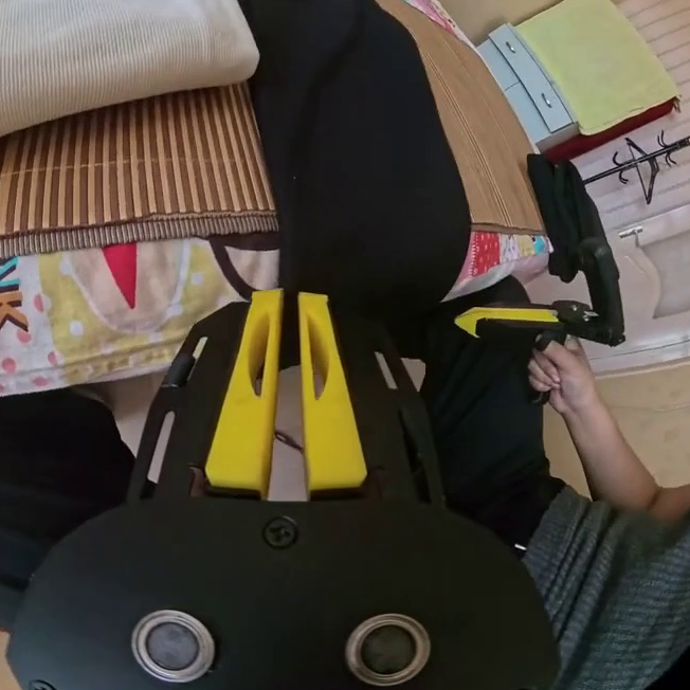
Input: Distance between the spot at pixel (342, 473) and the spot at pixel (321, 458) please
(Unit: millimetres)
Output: Roughly 6mm
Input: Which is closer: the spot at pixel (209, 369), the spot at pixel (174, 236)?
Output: The spot at pixel (209, 369)
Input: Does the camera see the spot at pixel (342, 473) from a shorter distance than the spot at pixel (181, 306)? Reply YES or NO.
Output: YES
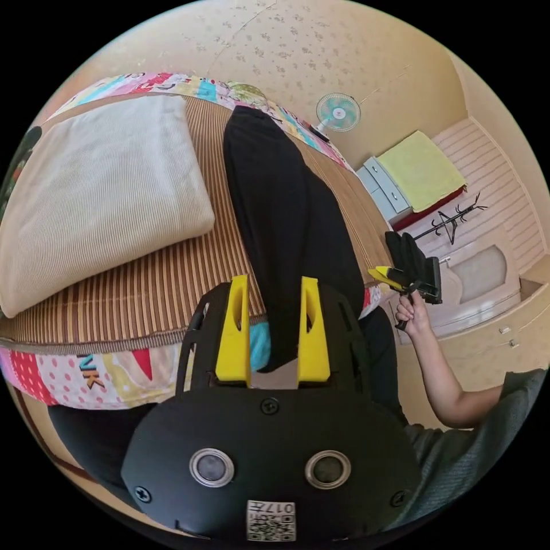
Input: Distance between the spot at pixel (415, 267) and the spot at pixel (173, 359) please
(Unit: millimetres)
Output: Roughly 909mm
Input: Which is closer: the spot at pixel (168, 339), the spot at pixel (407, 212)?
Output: The spot at pixel (168, 339)
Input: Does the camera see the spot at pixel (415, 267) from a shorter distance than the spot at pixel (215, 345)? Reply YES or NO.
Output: NO
